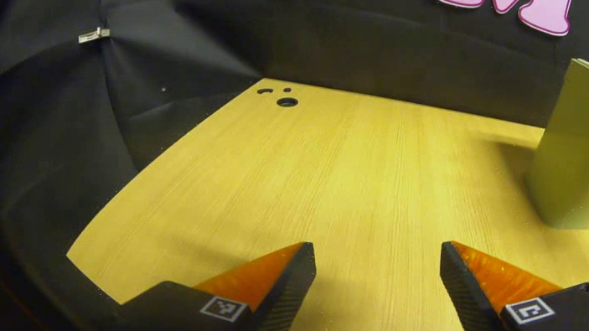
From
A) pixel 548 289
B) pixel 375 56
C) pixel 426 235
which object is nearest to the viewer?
pixel 548 289

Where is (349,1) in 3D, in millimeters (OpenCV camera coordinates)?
(98, -412, 495)

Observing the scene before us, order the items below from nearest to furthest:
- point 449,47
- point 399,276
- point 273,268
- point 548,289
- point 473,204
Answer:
point 548,289 → point 273,268 → point 399,276 → point 473,204 → point 449,47

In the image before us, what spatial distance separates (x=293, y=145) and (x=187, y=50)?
1.594ft

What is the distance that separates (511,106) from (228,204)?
710mm

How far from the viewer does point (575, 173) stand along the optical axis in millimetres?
239

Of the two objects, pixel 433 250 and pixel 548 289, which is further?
pixel 433 250

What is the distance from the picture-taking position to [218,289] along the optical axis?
0.364 feet

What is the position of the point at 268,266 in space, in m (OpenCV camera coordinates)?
(-0.017, 0.060, 0.135)

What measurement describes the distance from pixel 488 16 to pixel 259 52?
23.37 inches

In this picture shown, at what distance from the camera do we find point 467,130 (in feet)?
1.868

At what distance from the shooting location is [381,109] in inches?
25.87

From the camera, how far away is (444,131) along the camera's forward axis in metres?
0.572

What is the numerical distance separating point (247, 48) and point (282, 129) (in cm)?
31.6

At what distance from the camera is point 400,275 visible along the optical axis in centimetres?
29.8

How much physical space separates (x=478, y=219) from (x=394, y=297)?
8.31 inches

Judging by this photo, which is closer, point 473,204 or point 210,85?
point 473,204

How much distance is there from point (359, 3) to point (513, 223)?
0.599 m

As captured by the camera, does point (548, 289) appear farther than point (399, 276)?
No

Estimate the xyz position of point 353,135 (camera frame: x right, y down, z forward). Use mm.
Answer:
(125, -72, 564)

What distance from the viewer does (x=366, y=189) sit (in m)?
0.431

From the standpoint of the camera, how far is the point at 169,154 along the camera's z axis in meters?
0.507

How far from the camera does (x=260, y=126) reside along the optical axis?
23.27 inches
